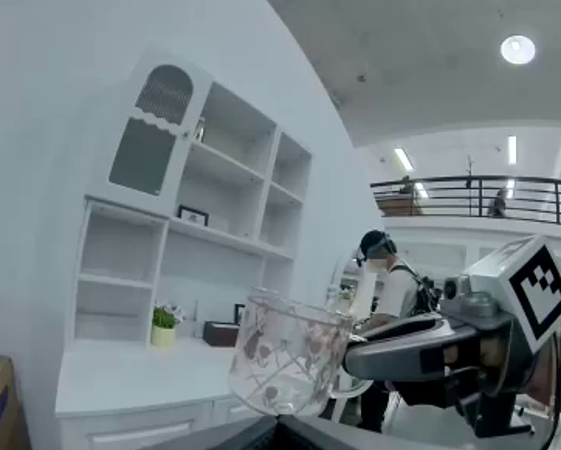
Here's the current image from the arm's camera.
Is the spot at pixel (x=219, y=169) at less than 2 m from the camera?
a) No b) Yes
b) Yes
Is the spot at pixel (x=287, y=160) at less than 0.83 m from the camera?
a) Yes b) No
b) No
Is the spot at pixel (x=149, y=253) at less than 0.49 m from the camera?
a) No b) Yes
a) No
Is the spot at pixel (x=276, y=211) at less than 0.8 m from the camera?
a) Yes b) No
b) No
Is the spot at pixel (x=358, y=208) at less than 4 m from the camera?
a) No b) Yes
b) Yes
Is the spot at pixel (x=117, y=109) at less than 0.56 m from the camera?
a) No b) Yes
a) No
What's the distance to the spot at pixel (x=423, y=219) from the camera position?
a) 9.24 m b) 20.24 m c) 4.22 m
c) 4.22 m
Not the pixel distance, the real one: how far is the spot at pixel (x=219, y=169) from the spot at pixel (x=358, y=208)?
a) 1.59 m b) 6.59 m c) 3.23 m
a) 1.59 m
